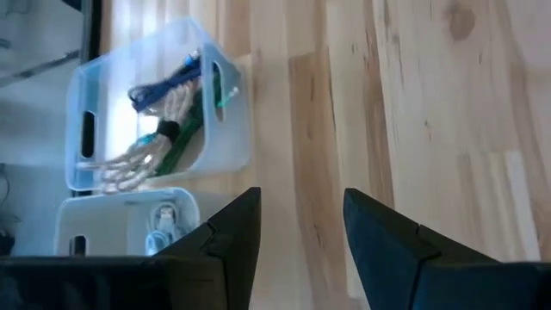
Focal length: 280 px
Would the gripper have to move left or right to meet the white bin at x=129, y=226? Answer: That's left.
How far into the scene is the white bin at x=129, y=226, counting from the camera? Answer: Maybe 14.0 inches.
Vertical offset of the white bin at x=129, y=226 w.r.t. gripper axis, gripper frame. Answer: It's 5.8 inches down.
